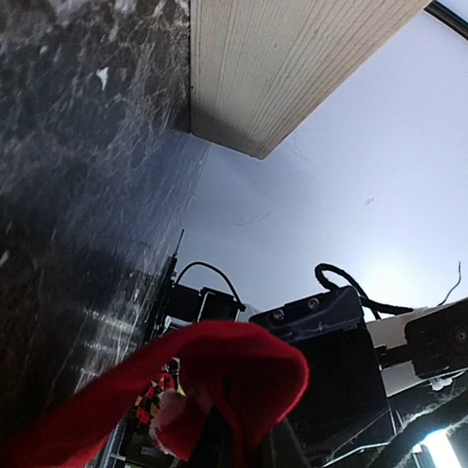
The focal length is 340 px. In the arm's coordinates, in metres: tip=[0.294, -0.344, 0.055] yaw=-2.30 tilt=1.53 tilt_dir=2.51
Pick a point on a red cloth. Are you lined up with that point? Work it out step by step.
Red cloth: at (267, 370)
Going straight down, the gripper lands at: (184, 393)
Error right in the picture ≈ 0.021 m
Error up in the picture ≈ 0.005 m
Picture right, in the arm's axes = (cos(yaw), sin(yaw)) = (cos(-2.30), sin(-2.30)) = (-0.666, -0.746)
Picture up, in the arm's axes = (-sin(yaw), cos(yaw)) = (0.746, -0.666)
Move = error right · picture right + error up · picture up = 0.021 · (-0.666, -0.746) + 0.005 · (0.746, -0.666) = (-0.010, -0.019) m
Goal = tip + move = (0.294, -0.344) + (-0.010, -0.019) = (0.284, -0.363) m
Distance to move = √((-0.010)² + (-0.019)²) = 0.021 m
Lined up (within 0.02 m)? 0.021 ≥ 0.02, so no
